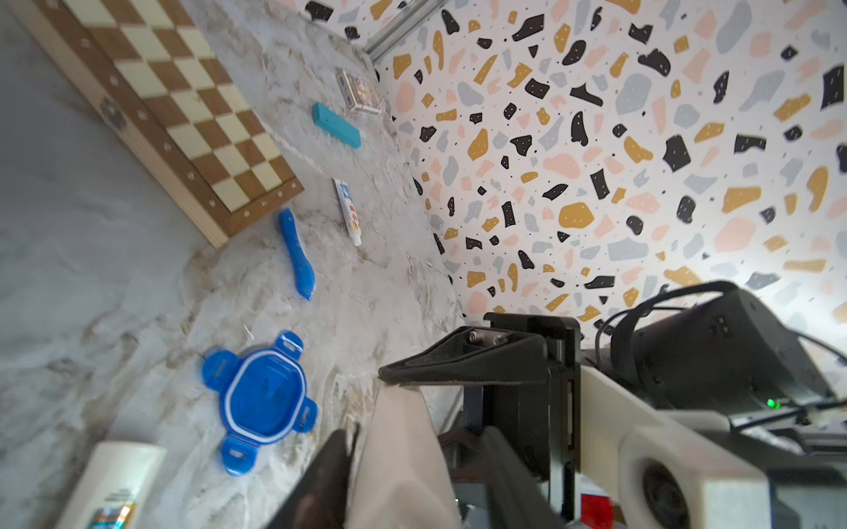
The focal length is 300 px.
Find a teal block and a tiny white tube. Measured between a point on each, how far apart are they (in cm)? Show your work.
Teal block: at (331, 122), depth ≈ 47.2 cm
Tiny white tube: at (351, 217), depth ≈ 45.6 cm
Difference across the image ≈ 14.9 cm
Depth difference = 47.2 - 45.6 = 1.6 cm
Straight-line distance = sqrt(difference across the image^2 + depth difference^2) = sqrt(14.9^2 + 1.6^2) = 15.0 cm
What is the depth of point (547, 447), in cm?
14.6
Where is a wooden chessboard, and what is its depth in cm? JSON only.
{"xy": [130, 50], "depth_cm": 25.0}
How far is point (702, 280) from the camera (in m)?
0.569
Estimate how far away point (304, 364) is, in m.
0.349
